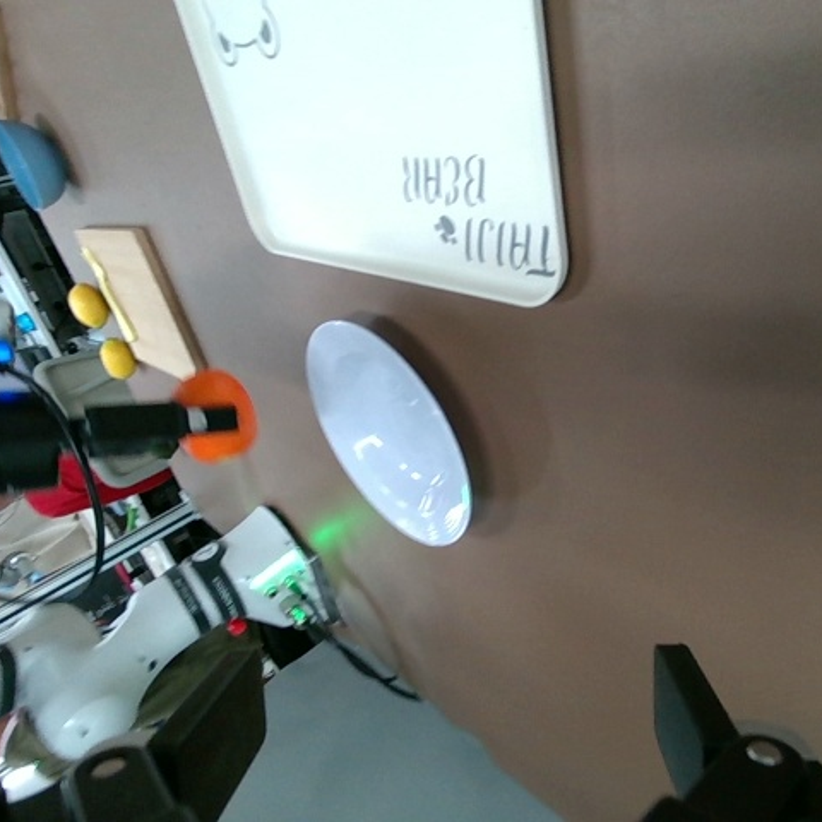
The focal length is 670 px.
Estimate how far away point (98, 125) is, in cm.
83.6
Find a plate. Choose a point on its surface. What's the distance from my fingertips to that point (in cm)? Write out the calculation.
Where the fingertips would meet: at (460, 655), depth ≈ 16.4 cm
Plate: at (384, 423), depth ≈ 62.1 cm
Forward = object depth - fingertip depth = 62.1 - 16.4 = 45.7 cm
Right of the fingertips ≈ -10.1 cm
Down from the fingertips ≈ -5.0 cm
Total distance = sqrt(forward^2 + right^2 + down^2) = sqrt(45.7^2 + (-10.1)^2 + (-5.0)^2) = 47.1 cm
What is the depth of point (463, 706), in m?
0.87
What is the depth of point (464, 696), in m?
0.84
